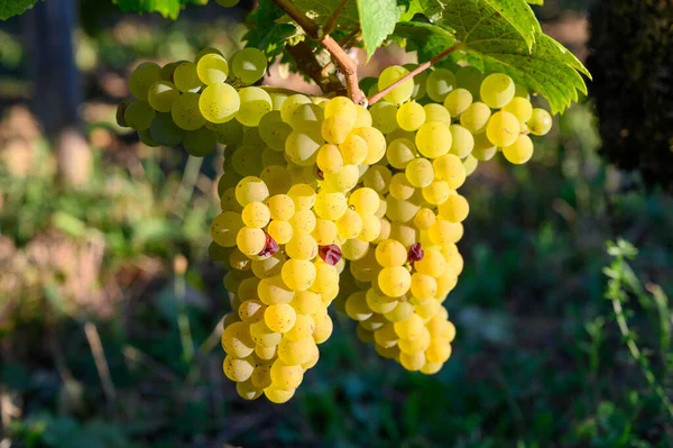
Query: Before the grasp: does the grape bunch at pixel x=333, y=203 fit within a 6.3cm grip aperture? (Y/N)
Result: N
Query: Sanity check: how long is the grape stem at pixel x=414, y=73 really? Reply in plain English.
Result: I make the grape stem at pixel x=414, y=73 about 4cm.
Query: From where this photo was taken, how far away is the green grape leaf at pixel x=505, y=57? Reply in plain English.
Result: Estimated at 45cm.
